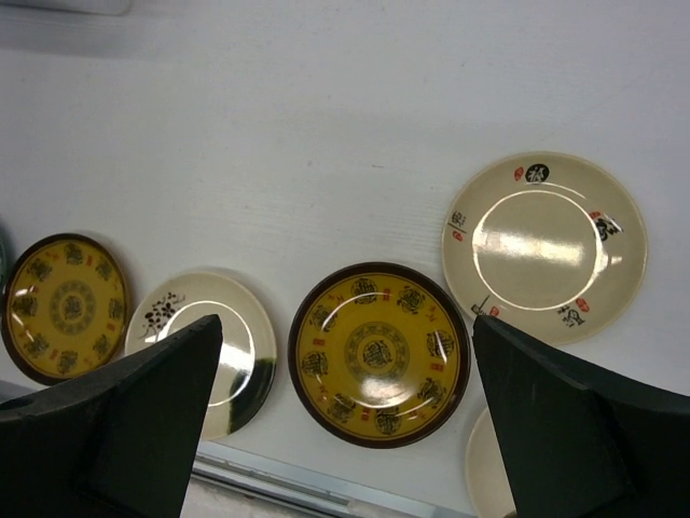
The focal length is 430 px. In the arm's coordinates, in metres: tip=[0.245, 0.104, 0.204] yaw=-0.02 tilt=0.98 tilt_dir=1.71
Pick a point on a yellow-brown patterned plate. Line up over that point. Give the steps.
Yellow-brown patterned plate: at (380, 351)
Where the gripper would land: (403, 319)
Gap right in the picture ≈ -0.020 m
Gap up in the picture ≈ -0.026 m
Picture right, in the arm's axes = (cos(yaw), sin(yaw)) = (cos(-0.02), sin(-0.02)) = (1.000, -0.020)
Picture up, in the arm's axes = (-sin(yaw), cos(yaw)) = (0.020, 1.000)
Move = gap right · picture right + gap up · picture up = -0.020 · (1.000, -0.020) + (-0.026) · (0.020, 1.000) = (-0.021, -0.026) m
Goal = tip + move = (0.245, 0.104) + (-0.021, -0.026) = (0.224, 0.078) m
Length of the move = √((-0.021)² + (-0.026)²) = 0.033 m
Lined up to begin with (within 0.02 m)? 0.033 ≥ 0.02, so no
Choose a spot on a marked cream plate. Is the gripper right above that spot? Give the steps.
Marked cream plate: at (544, 245)
Where the gripper would land: (403, 319)
Gap right in the picture ≈ 0.115 m
Gap up in the picture ≈ 0.059 m
Picture right, in the arm's axes = (cos(yaw), sin(yaw)) = (cos(-0.02), sin(-0.02)) = (1.000, -0.020)
Picture up, in the arm's axes = (-sin(yaw), cos(yaw)) = (0.020, 1.000)
Move = gap right · picture right + gap up · picture up = 0.115 · (1.000, -0.020) + 0.059 · (0.020, 1.000) = (0.116, 0.057) m
Goal = tip + move = (0.245, 0.104) + (0.116, 0.057) = (0.361, 0.161) m
Length of the move = √(0.116² + 0.057²) = 0.129 m
Lined up (within 0.02 m)? 0.129 ≥ 0.02, so no
